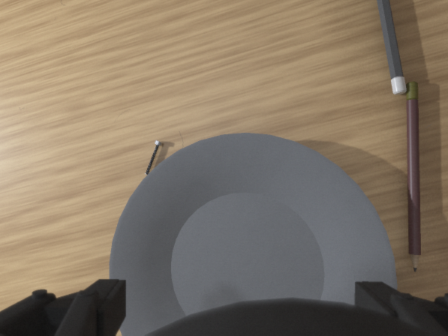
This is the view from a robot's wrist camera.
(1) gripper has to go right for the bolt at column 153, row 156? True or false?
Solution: false
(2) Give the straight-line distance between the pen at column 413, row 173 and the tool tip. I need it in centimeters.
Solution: I'd put it at 16.5 cm.
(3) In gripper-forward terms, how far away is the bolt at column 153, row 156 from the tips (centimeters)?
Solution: Around 14.0 cm to go.
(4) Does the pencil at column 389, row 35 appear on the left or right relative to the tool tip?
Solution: Right, I think.
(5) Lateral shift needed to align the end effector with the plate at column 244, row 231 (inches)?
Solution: 0.5 in to the right to line up with the plate at column 244, row 231.
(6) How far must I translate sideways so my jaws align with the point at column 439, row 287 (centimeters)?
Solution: My estimate is 13.6 cm to the right.
